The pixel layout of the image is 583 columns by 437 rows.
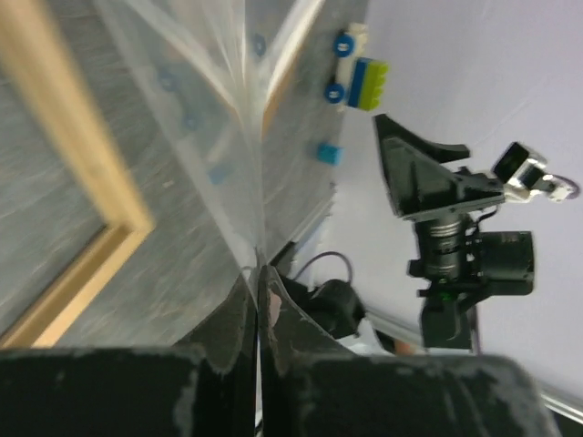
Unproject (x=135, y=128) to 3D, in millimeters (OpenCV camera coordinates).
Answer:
(-102, -58, 249)

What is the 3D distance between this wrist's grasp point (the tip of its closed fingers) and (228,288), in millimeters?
369

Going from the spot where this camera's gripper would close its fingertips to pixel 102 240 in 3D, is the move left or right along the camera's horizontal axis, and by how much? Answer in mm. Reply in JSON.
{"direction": "left", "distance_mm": 111}

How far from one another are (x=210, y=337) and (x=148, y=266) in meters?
0.27

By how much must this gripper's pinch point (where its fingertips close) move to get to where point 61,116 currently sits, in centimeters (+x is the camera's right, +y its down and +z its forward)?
(-10.0, -6.9, 3.6)

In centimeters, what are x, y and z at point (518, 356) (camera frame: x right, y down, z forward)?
(46.8, 28.6, 84.4)

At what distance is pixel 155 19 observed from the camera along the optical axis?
0.23 meters

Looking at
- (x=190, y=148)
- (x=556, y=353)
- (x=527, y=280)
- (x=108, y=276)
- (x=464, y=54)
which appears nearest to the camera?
(x=108, y=276)

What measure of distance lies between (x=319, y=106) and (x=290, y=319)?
0.52m

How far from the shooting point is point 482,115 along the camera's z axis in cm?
65.3

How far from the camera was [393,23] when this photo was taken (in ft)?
2.10

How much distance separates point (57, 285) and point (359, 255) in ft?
2.39

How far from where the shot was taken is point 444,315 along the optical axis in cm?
47.8

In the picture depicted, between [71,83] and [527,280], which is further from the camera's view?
[527,280]

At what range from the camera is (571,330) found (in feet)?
2.52

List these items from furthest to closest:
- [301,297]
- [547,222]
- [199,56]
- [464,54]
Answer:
[547,222] > [464,54] > [301,297] > [199,56]

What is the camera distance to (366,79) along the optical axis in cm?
54.5

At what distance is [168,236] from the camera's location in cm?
33.3

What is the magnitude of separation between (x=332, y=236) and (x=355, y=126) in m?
0.27

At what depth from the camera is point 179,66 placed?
26.5cm

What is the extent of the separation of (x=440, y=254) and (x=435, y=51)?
354 millimetres

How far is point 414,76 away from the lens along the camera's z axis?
66.6 cm

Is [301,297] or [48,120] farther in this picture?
[301,297]

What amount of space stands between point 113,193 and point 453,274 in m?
0.39

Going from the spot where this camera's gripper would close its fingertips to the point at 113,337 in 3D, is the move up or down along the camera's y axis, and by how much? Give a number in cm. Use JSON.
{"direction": "down", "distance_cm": 7.8}

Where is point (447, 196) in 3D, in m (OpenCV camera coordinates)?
(0.156, -0.022, 0.408)

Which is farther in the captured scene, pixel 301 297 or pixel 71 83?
pixel 301 297
